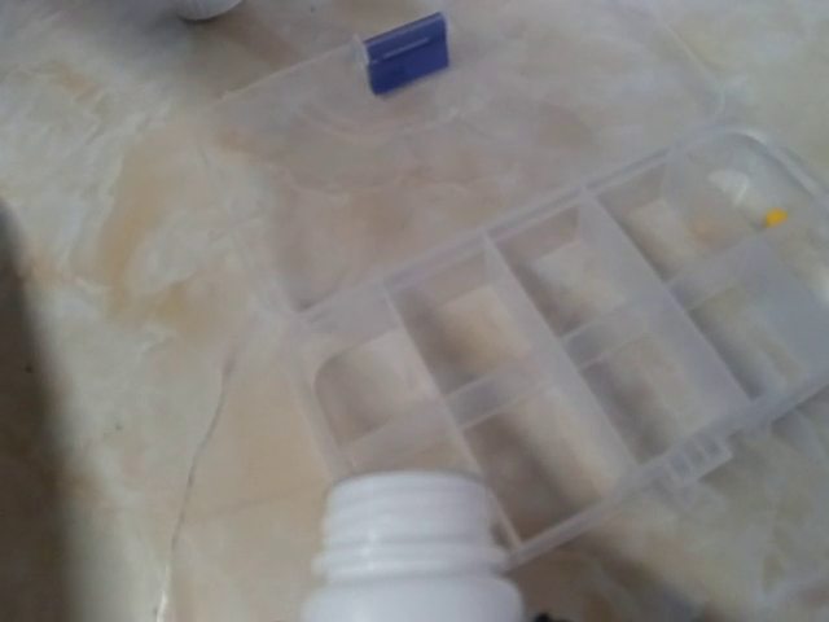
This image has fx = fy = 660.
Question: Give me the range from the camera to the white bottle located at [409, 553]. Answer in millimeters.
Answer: 84 mm

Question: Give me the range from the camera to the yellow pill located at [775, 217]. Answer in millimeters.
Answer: 153 mm

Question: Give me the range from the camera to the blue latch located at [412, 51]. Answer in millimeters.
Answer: 179 mm

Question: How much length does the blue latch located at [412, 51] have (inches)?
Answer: 0.9 in

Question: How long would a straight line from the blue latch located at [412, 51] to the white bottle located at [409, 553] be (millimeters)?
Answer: 142 mm

